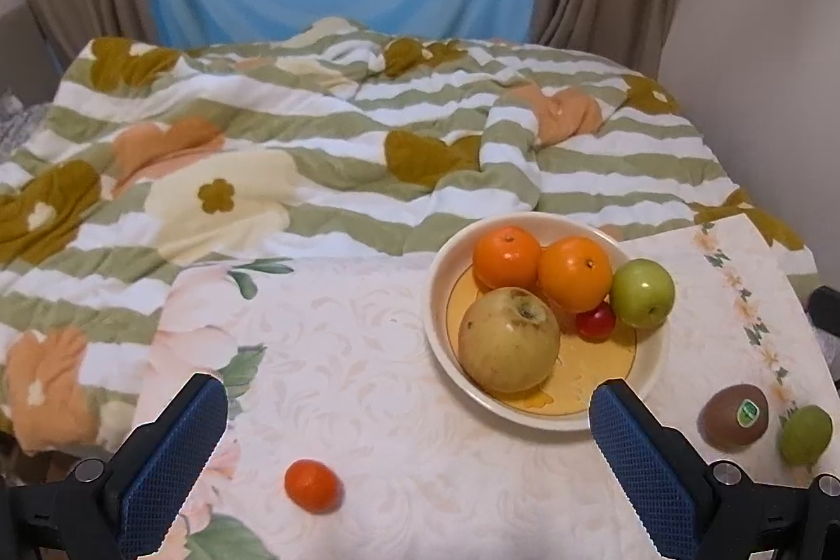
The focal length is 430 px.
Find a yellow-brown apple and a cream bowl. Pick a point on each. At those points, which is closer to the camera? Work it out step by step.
Yellow-brown apple: pixel (509, 339), depth: about 26.4 cm
Cream bowl: pixel (438, 318), depth: about 32.6 cm
Comparison: 26.4 < 32.6
Closer: yellow-brown apple
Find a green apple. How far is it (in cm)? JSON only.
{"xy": [642, 292], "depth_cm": 28.4}
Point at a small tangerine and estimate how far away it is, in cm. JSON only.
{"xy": [312, 485], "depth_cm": 23.2}
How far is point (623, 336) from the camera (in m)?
0.33
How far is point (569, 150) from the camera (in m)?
0.84
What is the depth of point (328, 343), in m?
0.33
